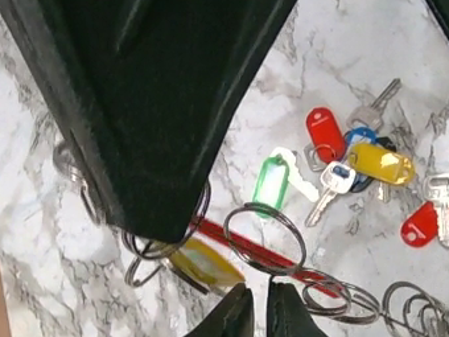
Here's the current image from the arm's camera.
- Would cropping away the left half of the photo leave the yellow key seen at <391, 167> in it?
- Yes
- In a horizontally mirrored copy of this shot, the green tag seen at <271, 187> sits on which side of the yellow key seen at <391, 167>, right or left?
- Right
